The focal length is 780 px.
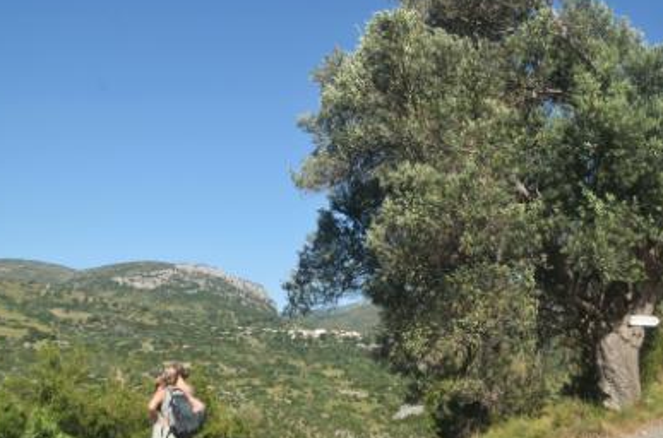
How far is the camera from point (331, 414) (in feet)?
214

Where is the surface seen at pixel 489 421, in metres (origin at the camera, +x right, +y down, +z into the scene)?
(2.96, 3.82, 14.45)

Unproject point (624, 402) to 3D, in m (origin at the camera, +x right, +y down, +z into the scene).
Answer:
(5.25, 3.30, 13.63)

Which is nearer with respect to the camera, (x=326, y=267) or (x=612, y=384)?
(x=612, y=384)

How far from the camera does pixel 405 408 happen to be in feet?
173

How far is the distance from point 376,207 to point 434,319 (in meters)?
3.68

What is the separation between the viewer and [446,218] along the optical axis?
12.1 metres

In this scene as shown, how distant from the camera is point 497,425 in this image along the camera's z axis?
1324 centimetres

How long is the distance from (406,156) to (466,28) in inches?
148

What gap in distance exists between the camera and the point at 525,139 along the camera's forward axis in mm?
13280

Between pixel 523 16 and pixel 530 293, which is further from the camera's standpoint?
pixel 523 16

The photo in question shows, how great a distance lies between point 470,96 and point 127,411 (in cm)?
764

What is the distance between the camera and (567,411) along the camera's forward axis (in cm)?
1288

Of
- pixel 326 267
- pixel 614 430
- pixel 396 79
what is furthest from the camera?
pixel 326 267

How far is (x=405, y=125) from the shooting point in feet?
44.5

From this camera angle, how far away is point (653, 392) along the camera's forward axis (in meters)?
14.3

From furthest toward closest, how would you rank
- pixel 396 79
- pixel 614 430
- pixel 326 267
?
pixel 326 267 > pixel 396 79 > pixel 614 430

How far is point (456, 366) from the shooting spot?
44.8ft

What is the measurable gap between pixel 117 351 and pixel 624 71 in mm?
53978

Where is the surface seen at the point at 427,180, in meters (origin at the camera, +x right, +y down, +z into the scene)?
(1.53, -0.61, 12.37)

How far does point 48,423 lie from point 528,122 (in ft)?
30.4

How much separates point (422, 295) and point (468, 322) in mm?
1375

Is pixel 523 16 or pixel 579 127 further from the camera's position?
pixel 523 16
